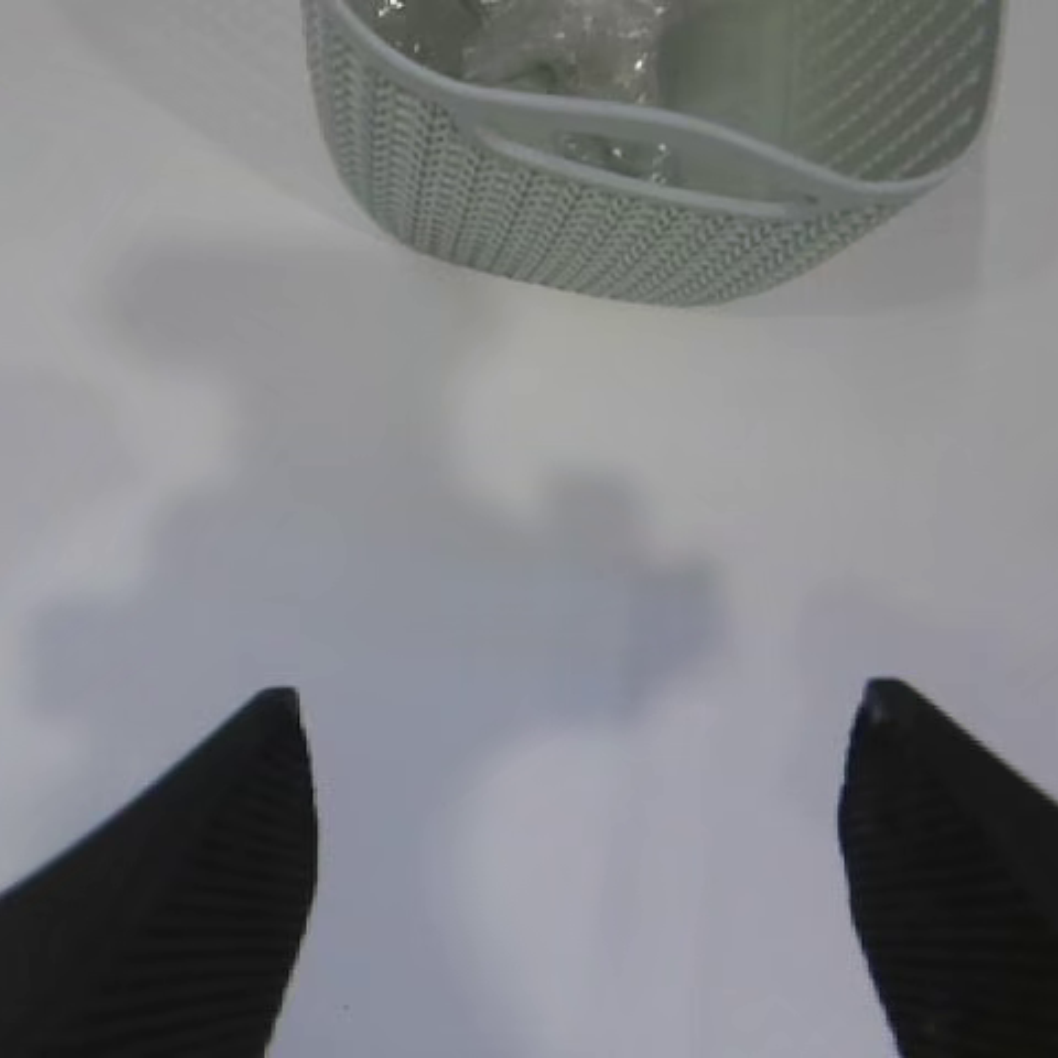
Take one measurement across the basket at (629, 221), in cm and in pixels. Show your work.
Actual size ≈ 14.0 cm
Opposite edges: (331, 153), (962, 153)
Apparent size = 962 - 331 = 631 px
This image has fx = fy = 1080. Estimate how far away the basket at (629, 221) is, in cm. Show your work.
Distance = focal length × actual size / apparent size = 1080 × 14.0 / 631 = 24.0 cm
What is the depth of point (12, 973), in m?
0.069
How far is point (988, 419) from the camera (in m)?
0.320
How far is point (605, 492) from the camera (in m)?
0.282
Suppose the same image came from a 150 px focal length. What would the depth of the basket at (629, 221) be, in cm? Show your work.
Distance = focal length × actual size / apparent size = 150 × 14.0 / 631 = 3.3 cm
